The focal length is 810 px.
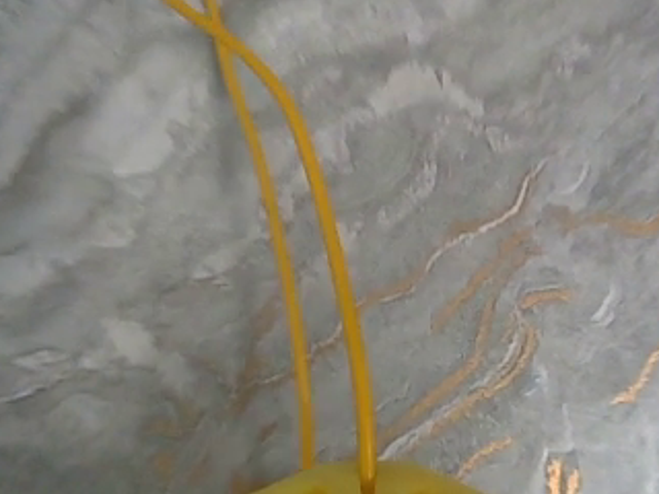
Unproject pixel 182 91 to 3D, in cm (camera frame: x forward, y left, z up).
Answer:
(13.3, 2.4, 2.6)

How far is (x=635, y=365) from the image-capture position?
0.421ft

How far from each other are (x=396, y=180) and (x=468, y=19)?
0.103ft

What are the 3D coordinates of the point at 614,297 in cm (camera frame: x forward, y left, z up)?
(13.0, -4.6, -0.8)

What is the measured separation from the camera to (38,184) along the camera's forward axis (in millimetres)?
130

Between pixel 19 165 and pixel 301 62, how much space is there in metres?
0.049

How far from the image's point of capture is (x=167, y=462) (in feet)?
0.407

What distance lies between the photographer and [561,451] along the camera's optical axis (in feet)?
0.413

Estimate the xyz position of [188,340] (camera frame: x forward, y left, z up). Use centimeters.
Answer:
(12.7, 2.2, -1.4)

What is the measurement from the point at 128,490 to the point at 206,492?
0.038ft

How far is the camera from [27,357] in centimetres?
12.6

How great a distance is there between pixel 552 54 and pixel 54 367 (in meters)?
0.096

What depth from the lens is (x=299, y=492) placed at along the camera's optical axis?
3.30 inches

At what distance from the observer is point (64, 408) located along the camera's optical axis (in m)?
0.125

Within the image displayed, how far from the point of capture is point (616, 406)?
0.418ft

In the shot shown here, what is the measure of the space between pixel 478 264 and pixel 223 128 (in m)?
0.047

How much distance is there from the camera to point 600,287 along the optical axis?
0.130m

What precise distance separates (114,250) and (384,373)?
0.047m
